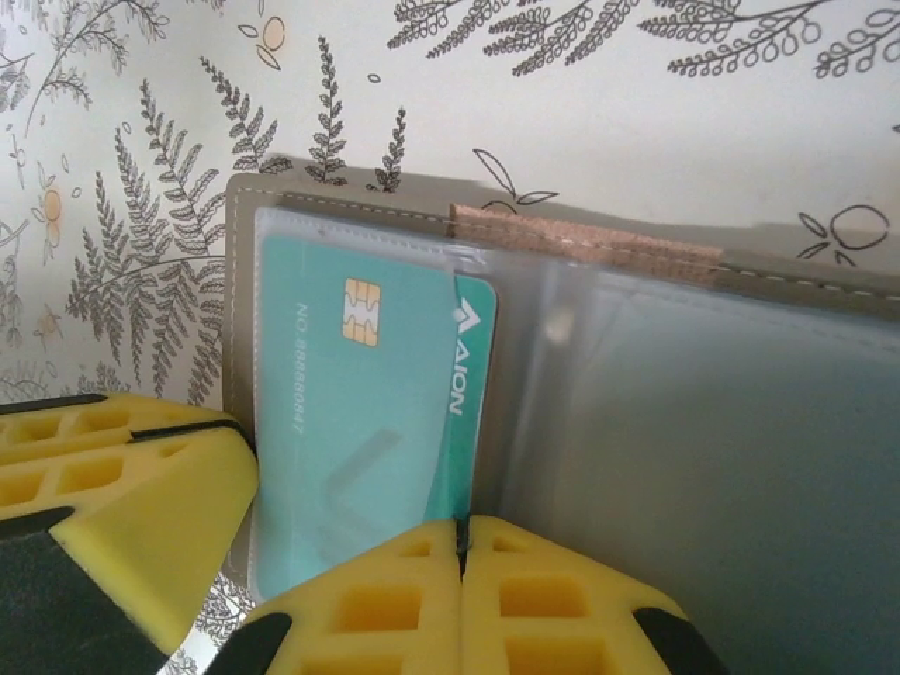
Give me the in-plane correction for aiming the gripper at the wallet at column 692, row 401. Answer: Right: 3.2 cm / up: 3.1 cm
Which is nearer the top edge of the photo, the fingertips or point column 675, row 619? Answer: The fingertips
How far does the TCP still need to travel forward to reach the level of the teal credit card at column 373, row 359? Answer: 1.9 cm
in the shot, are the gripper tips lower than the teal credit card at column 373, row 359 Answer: Yes
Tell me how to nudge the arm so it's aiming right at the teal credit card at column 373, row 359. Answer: Left: 1.6 cm / up: 2.6 cm
